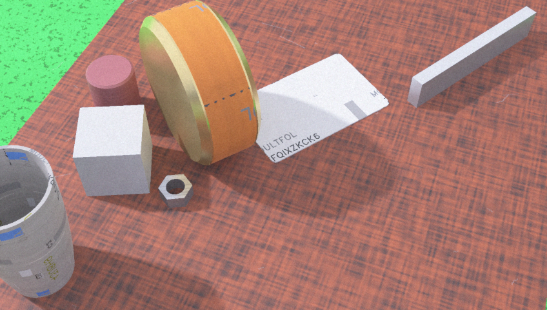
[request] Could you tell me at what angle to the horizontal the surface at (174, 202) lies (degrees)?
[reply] 90
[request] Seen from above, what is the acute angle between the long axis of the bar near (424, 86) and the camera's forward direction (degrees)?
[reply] 51
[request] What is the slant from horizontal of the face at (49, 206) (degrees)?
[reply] 89
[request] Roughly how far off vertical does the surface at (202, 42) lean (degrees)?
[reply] 70
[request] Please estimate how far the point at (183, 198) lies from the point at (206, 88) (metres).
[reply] 0.07
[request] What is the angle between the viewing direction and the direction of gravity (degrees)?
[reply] 38
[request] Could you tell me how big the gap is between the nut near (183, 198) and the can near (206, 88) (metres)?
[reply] 0.01
